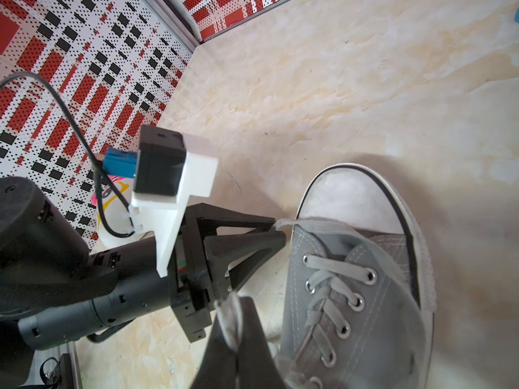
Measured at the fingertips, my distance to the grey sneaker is 0.086 metres.
